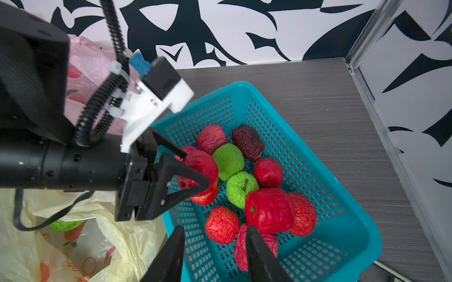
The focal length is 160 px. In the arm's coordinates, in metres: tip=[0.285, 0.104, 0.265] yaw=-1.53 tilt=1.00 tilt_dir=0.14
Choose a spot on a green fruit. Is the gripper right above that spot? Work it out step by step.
Green fruit: at (228, 157)
Spot straight below the gripper: (239, 238)
Error right in the image ~ -0.013 m
Error up in the image ~ 0.130 m
Image right, in the arm's axes = (cos(yaw), sin(yaw)) = (cos(-1.53), sin(-1.53)) = (0.041, -0.999)
Image up, in the arm's axes = (-sin(yaw), cos(yaw)) = (0.999, 0.041)
Move = error right * image right + error up * image up = -0.013 * (0.041, -0.999) + 0.130 * (0.999, 0.041) = (0.129, 0.018) m
New position = tip + move = (0.285, 0.104) + (0.129, 0.018) = (0.414, 0.122) m
Length of the move = sqrt(0.129**2 + 0.018**2) = 0.130 m
Lined up (within 0.02 m)? 0.130 >= 0.02, so no
